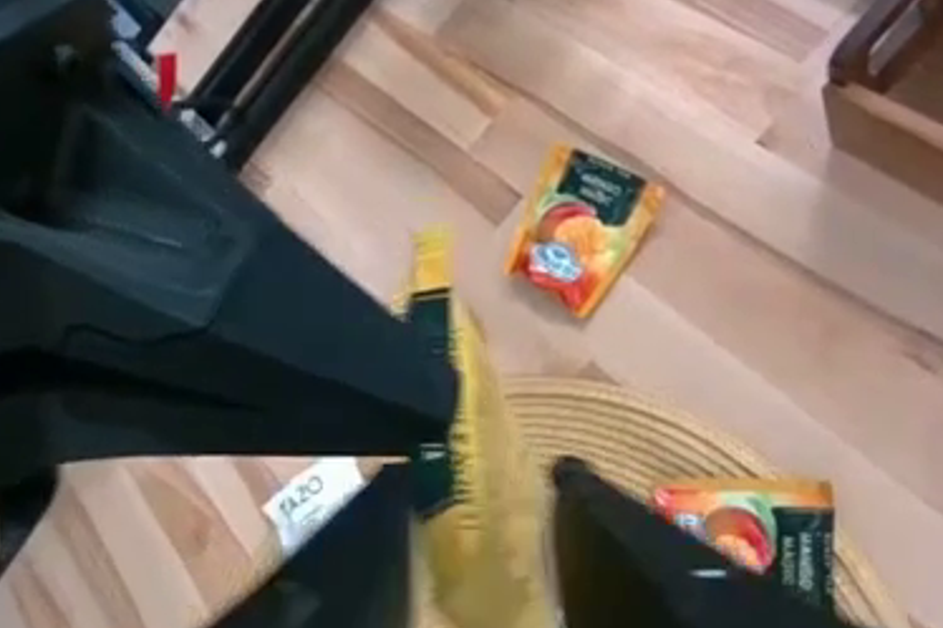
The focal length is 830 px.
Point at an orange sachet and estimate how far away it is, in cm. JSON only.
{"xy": [593, 200], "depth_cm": 42.2}
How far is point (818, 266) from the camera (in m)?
0.368
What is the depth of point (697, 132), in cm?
41.5
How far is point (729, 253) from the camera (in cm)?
38.9
